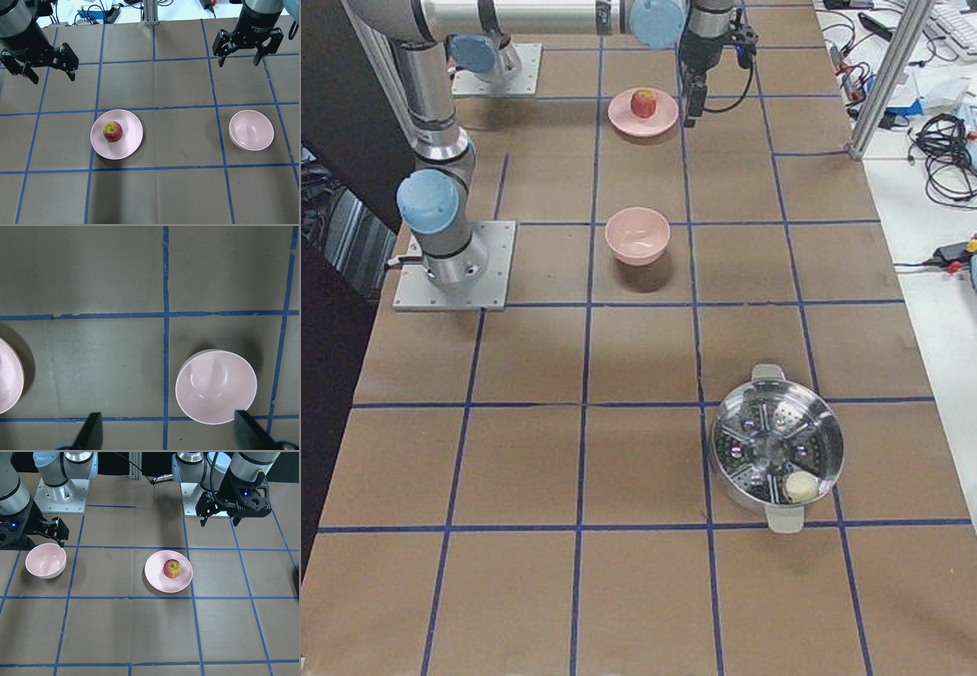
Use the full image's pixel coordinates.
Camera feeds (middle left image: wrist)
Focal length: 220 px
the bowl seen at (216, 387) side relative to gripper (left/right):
Right
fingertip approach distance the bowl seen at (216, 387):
29.9 cm
